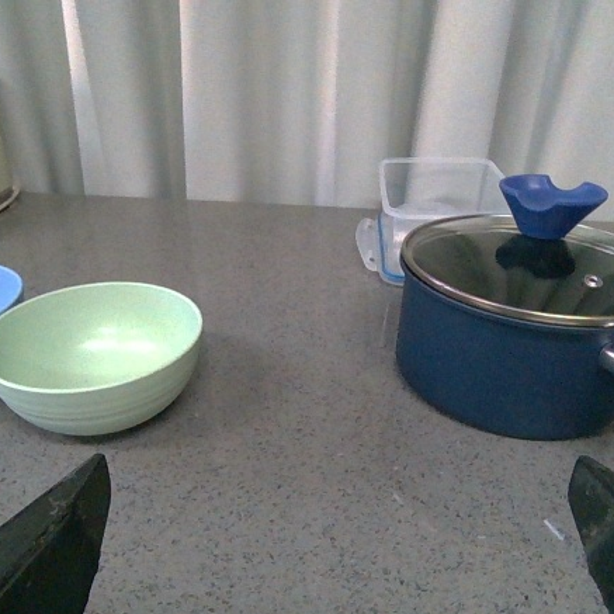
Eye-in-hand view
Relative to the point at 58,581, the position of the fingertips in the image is higher.
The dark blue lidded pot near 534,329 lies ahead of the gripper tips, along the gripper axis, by 19.3 centimeters.
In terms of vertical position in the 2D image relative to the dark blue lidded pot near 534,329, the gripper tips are further down.
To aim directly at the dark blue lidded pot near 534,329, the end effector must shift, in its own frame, down.
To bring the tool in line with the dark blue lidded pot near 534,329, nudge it right.
